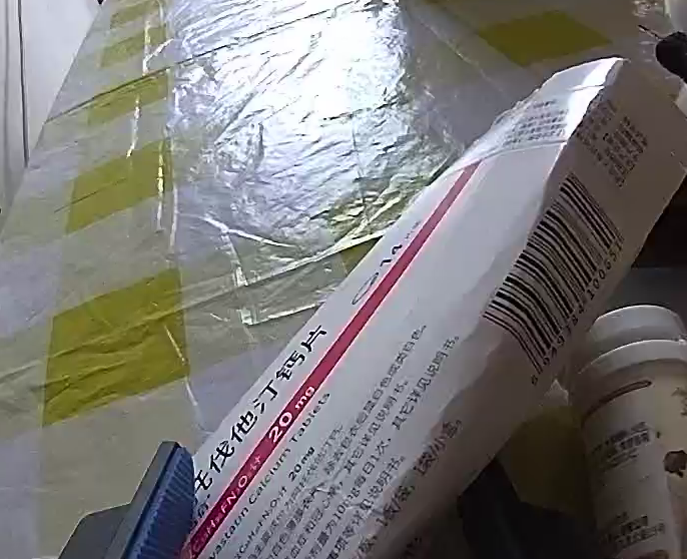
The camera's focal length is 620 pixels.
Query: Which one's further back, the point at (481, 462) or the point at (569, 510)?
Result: I think the point at (569, 510).
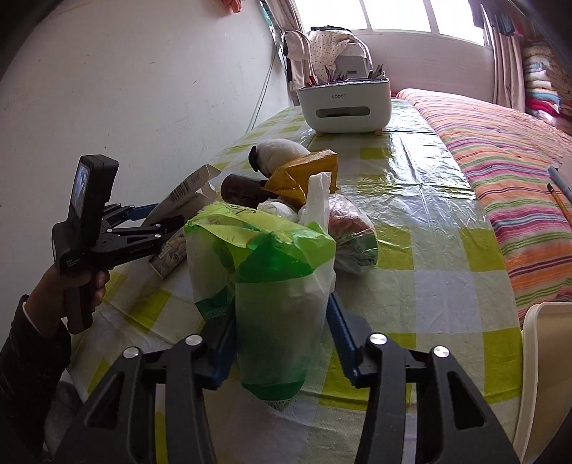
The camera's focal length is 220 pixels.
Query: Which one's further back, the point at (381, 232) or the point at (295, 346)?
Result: I think the point at (381, 232).
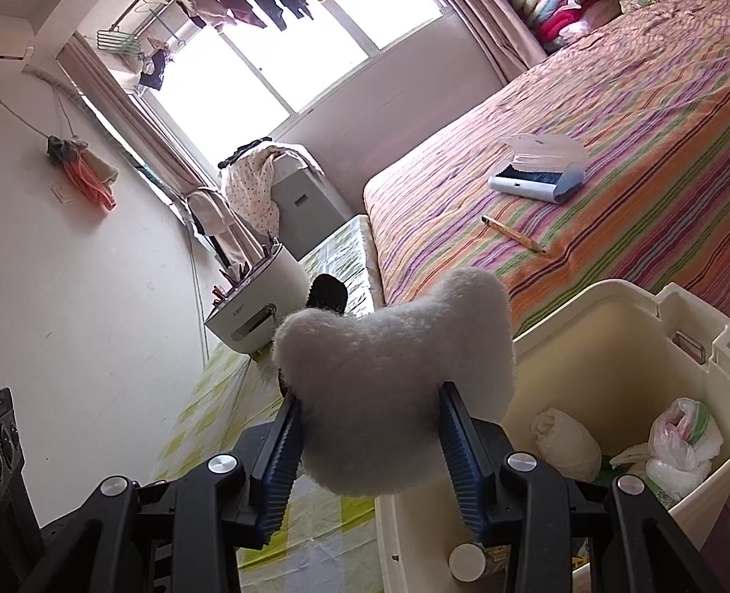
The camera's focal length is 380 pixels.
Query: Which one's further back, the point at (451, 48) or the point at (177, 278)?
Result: I think the point at (451, 48).
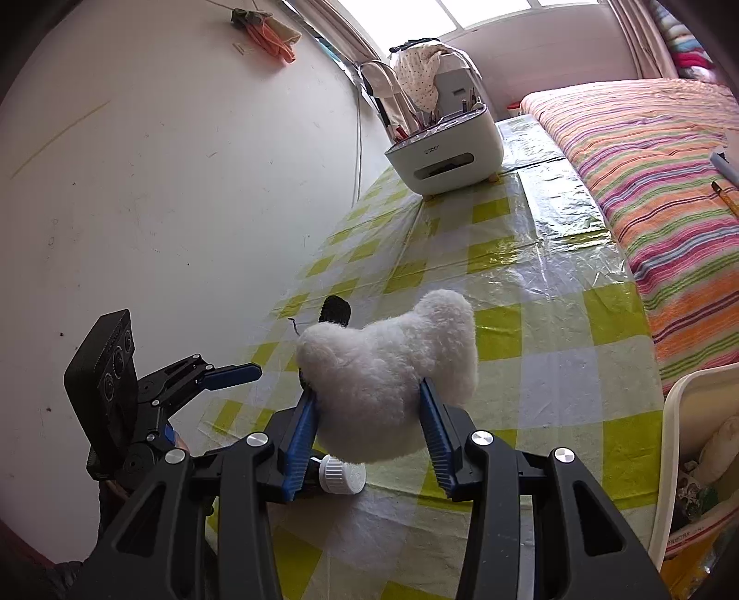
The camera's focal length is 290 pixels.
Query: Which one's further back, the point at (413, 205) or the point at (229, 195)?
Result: I think the point at (229, 195).
